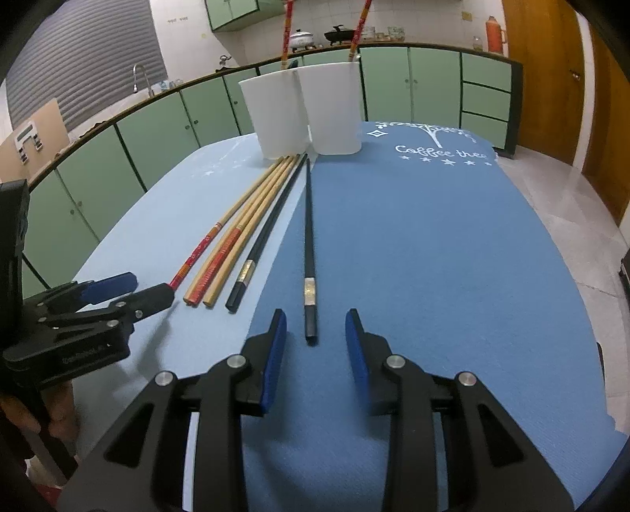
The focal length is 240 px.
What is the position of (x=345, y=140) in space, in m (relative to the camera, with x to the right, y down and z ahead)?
(0.038, -0.150, 0.280)

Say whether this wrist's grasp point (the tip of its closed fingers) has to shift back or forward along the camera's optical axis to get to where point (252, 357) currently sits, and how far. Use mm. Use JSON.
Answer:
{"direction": "back", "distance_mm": 45}

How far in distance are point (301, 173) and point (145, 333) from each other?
232 millimetres

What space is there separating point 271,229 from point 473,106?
1812 millimetres

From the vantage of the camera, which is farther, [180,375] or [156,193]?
[156,193]

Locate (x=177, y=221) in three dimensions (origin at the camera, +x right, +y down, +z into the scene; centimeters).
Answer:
(-16.4, -4.3, 25.1)

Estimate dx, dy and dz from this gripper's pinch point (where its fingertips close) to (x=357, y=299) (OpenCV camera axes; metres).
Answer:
(0.024, -0.012, 0.013)

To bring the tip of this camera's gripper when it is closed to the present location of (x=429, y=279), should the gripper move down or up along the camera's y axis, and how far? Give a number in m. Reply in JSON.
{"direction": "up", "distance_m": 0.023}

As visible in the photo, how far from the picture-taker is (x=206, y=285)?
166mm

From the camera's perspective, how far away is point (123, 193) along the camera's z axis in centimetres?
105.3

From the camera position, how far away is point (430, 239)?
0.544ft

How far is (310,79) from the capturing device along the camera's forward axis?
8.86 inches

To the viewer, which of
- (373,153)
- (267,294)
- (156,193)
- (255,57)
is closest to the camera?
(267,294)

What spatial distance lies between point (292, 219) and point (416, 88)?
5.741 feet

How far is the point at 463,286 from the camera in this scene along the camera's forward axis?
0.436 feet

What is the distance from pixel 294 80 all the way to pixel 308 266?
0.751ft

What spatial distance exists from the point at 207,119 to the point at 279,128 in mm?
1572

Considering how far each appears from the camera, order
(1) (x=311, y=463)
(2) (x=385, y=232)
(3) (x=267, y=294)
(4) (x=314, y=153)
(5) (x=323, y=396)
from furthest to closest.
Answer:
(4) (x=314, y=153) → (2) (x=385, y=232) → (3) (x=267, y=294) → (5) (x=323, y=396) → (1) (x=311, y=463)

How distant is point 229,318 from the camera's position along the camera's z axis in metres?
0.15

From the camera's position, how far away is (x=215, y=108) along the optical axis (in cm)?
143.7

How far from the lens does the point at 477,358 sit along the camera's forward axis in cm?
10.0

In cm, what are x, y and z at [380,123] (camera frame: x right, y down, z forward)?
(11.5, -24.0, 37.3)

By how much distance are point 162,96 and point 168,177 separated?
1.27m

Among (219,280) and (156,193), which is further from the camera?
(156,193)

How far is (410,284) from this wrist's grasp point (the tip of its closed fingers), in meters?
0.06

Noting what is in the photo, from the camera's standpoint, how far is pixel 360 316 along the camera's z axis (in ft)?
0.44
